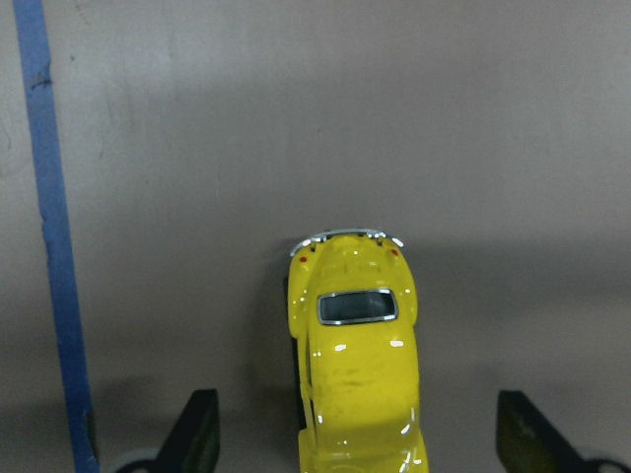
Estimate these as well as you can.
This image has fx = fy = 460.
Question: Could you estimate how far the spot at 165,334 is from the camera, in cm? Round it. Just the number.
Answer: 18

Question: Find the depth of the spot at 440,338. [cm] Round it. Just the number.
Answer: 18

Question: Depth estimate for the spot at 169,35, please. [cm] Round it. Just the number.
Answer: 16

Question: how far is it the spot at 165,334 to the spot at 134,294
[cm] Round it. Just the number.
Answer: 2

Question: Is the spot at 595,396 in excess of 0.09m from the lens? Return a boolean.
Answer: True

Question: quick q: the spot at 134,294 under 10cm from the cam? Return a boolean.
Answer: False

